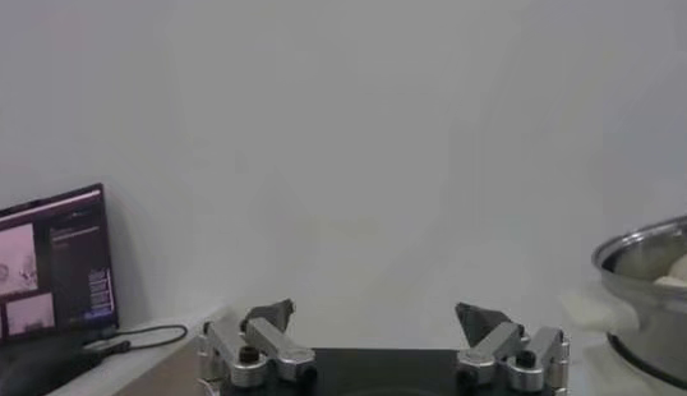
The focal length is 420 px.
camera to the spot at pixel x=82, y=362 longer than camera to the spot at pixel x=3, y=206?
no
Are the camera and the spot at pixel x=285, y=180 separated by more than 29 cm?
yes
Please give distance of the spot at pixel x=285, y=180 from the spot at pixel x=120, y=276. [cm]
33.9
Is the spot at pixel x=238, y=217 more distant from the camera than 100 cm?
no
